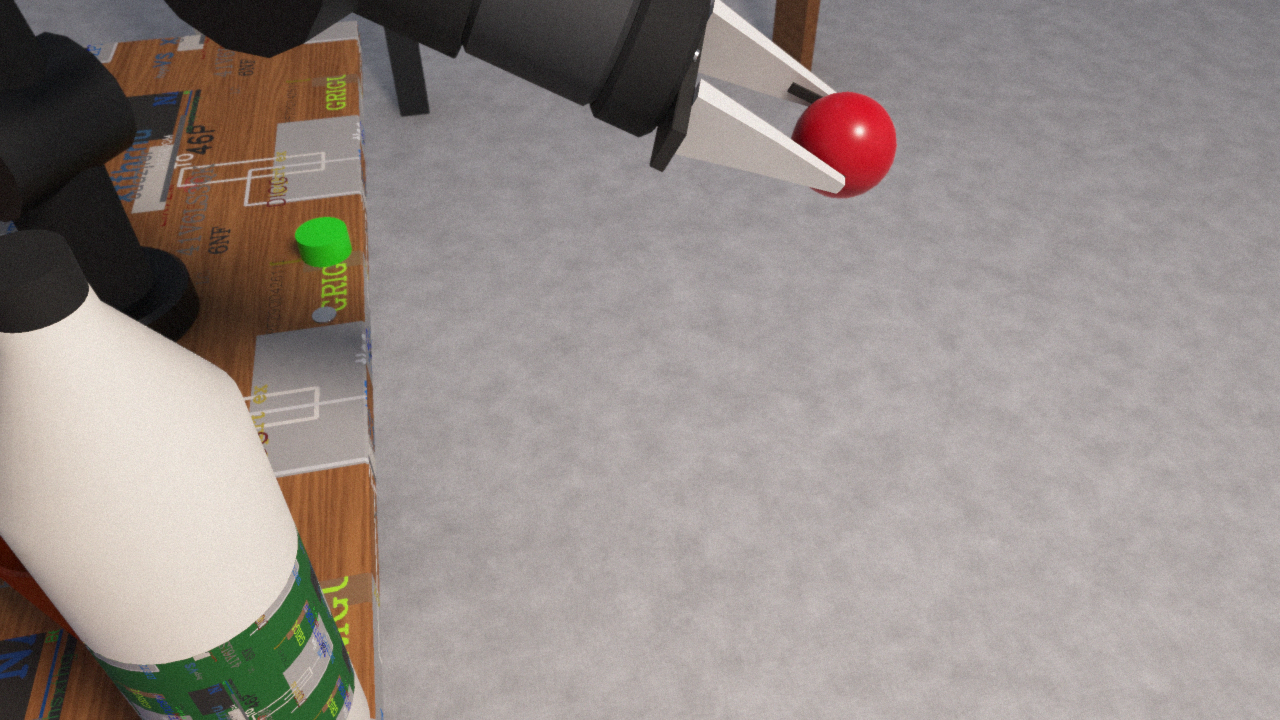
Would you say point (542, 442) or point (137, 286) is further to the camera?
point (542, 442)

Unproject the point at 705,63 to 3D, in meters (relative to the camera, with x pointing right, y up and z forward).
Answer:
(0.027, 0.124, 0.395)

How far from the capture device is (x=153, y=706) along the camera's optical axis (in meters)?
0.379

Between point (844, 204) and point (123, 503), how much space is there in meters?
1.947

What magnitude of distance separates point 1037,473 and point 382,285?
49.64 inches

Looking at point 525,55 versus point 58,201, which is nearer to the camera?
point 525,55

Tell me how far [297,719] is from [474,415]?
1228mm

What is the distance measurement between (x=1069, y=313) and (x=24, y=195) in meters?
1.742

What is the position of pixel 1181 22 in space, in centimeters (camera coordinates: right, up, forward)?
(159.9, 99.7, 279.8)

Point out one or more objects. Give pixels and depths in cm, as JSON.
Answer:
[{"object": "ball", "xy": [849, 140], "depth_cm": 36.9}, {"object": "coin", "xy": [324, 315], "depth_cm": 73.5}]

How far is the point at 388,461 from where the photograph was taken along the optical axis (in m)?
1.561

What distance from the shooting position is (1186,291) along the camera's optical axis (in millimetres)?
1884

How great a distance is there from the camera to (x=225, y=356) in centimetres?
70.4

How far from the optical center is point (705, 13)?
1.134 feet

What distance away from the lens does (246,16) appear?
12.72 inches

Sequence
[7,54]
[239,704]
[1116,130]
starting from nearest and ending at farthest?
1. [239,704]
2. [7,54]
3. [1116,130]

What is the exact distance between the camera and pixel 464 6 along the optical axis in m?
0.328

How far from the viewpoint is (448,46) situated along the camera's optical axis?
1.134 ft
